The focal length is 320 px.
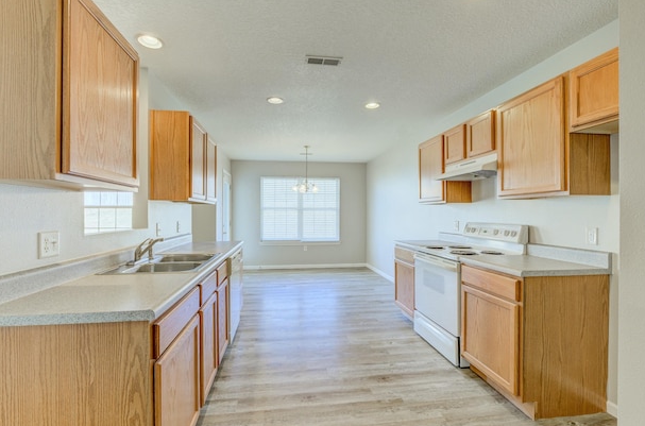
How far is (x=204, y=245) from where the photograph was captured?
3.47 metres

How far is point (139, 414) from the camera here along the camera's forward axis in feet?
3.80

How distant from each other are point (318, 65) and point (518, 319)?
231 cm

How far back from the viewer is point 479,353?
94.9 inches

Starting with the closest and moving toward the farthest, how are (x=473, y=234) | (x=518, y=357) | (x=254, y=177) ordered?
1. (x=518, y=357)
2. (x=473, y=234)
3. (x=254, y=177)

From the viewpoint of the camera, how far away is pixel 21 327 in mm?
1095

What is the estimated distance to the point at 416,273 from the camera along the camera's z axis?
341cm

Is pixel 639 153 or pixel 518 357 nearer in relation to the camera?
pixel 639 153

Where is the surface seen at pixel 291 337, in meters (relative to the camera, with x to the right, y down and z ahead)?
(-0.32, 1.29, 3.28)

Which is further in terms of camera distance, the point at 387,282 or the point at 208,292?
the point at 387,282

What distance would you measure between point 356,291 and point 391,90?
323cm

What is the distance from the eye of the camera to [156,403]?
3.91ft

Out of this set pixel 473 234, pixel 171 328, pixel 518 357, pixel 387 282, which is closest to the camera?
pixel 171 328

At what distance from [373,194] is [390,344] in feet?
14.1

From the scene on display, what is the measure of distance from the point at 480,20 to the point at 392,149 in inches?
151

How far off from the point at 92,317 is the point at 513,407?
2.52 metres

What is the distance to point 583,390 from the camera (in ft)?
6.73

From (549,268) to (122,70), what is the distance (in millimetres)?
2720

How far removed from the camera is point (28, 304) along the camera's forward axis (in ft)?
3.92

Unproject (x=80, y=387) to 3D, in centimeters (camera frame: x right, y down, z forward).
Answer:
(-88, 63, 113)

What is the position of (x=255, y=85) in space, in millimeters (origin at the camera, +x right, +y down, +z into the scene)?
(-627, -1191, 2927)

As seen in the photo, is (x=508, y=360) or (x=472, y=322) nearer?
(x=508, y=360)

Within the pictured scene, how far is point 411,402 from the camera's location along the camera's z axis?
219 centimetres
